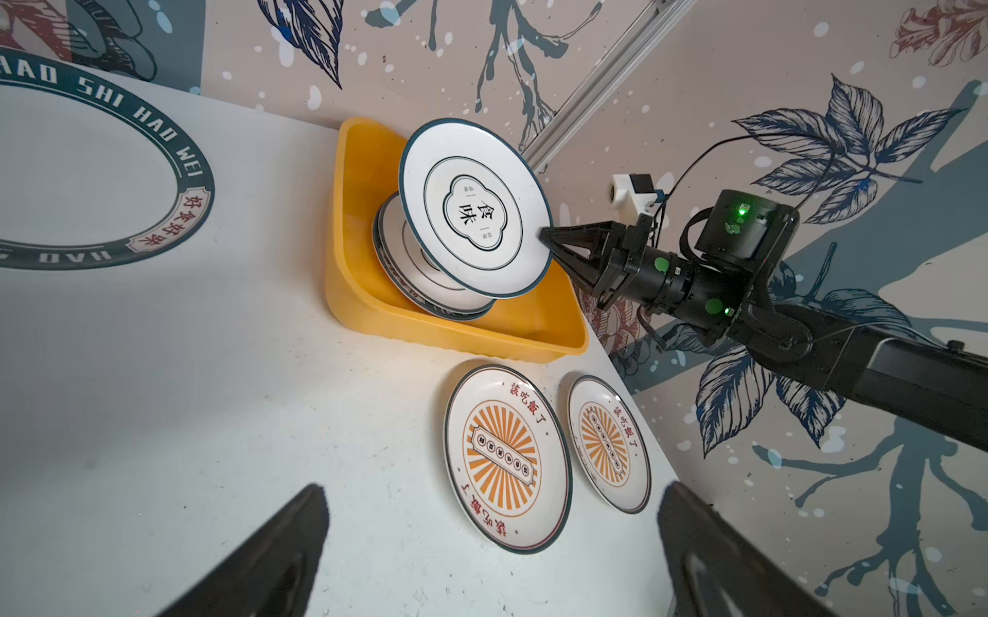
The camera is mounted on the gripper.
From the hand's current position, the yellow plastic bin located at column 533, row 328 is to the right.
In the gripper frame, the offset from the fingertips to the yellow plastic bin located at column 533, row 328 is 7.0 cm right, 18.8 cm down and 39.9 cm forward.
